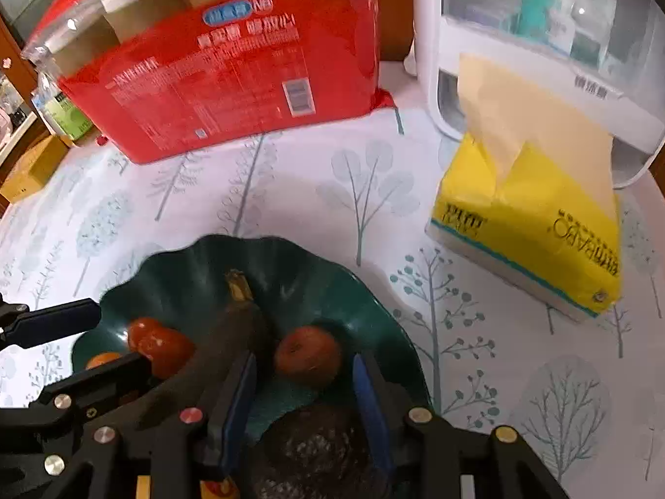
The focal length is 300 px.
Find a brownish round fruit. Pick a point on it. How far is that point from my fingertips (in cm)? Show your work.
Where the fingertips would meet: at (306, 362), depth ~ 12.9 cm
Brownish round fruit: at (308, 357), depth ~ 13.6 cm
Ahead = object depth - fingertip depth = 13.6 - 12.9 = 0.7 cm
Right of the fingertips ~ 0.1 cm
Down from the fingertips ~ -0.1 cm
Straight-line distance = sqrt(ahead**2 + right**2 + down**2) = sqrt(0.7**2 + 0.1**2 + (-0.1)**2) = 0.7 cm
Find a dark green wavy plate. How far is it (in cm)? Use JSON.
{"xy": [186, 267], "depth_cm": 18.6}
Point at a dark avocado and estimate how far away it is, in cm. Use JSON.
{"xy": [318, 472], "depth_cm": 9.1}
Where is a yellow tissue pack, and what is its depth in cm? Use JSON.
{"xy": [533, 218], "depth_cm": 12.0}
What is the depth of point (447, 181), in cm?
14.6
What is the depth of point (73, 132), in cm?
33.3
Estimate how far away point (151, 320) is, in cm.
16.9
